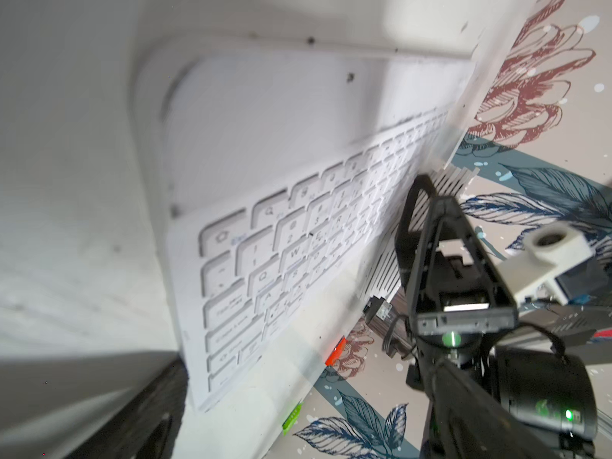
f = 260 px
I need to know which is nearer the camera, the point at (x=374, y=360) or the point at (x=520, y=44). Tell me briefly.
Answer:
Should be the point at (x=520, y=44).
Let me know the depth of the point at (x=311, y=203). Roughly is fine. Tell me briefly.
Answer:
Approximately 103 mm.
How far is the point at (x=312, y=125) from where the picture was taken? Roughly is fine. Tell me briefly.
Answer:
It's about 75 mm away.
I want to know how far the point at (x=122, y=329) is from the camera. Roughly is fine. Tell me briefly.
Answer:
Somewhere near 64 mm.
